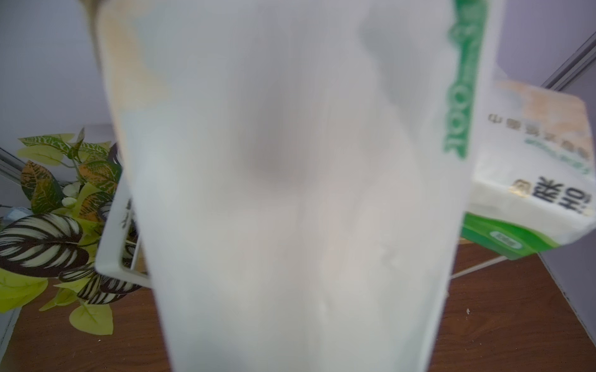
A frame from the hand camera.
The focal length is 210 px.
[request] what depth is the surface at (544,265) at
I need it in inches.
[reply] 18.7 inches or so.
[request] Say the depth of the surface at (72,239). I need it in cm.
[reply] Estimated at 22.0 centimetres.
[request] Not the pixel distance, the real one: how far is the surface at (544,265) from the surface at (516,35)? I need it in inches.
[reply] roughly 18.3 inches
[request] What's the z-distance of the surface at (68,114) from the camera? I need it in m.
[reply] Roughly 0.395 metres.
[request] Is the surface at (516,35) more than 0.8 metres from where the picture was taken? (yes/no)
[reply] No
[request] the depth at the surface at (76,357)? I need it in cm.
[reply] Estimated at 35.8 centimetres.
